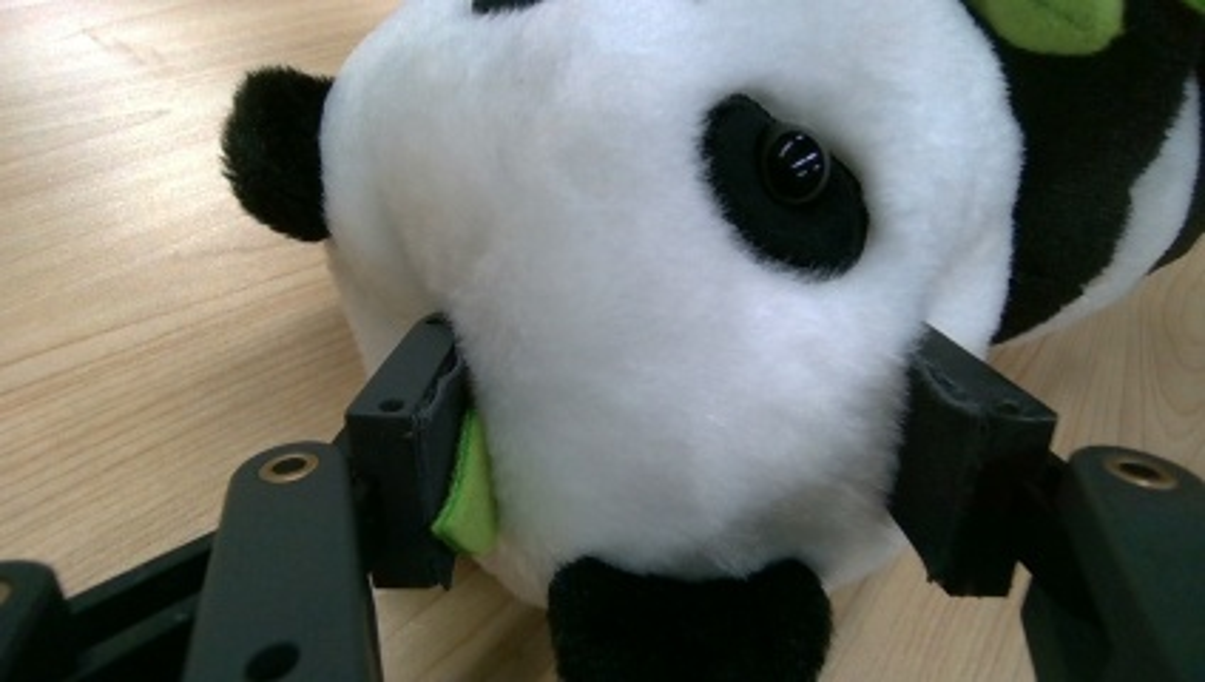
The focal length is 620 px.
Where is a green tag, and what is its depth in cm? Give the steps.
Location: (467, 521)
Endpoints: (464, 419), (464, 552)
Apparent span = 552 − 419 = 133 px
True span ≈ 1.7 cm
Depth = focal length × true span / apparent span = 620 × 1.7 / 133 = 7.9 cm
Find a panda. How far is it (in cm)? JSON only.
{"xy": [700, 191], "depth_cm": 8.0}
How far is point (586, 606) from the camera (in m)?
0.072
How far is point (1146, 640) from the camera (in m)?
0.045
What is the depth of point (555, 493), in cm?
7.7
